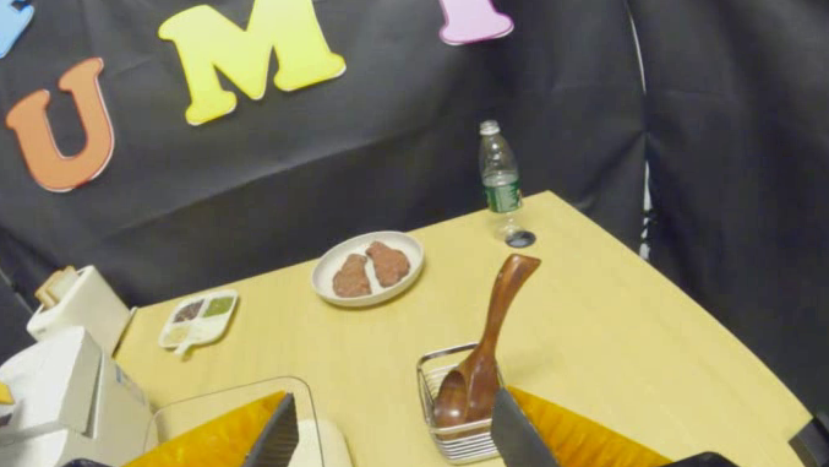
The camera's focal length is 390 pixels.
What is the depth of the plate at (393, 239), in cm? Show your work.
True span ≈ 20.1 cm
Edges: (312, 282), (422, 257)
Apparent span = √((422 − 312)² + (282 − 257)²) = 113 px
Depth = focal length × true span ÷ apparent span = 390 × 20.1 ÷ 113 = 69.4 cm
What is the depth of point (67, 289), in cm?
59.0
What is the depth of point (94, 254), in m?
0.784
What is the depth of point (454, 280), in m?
0.615
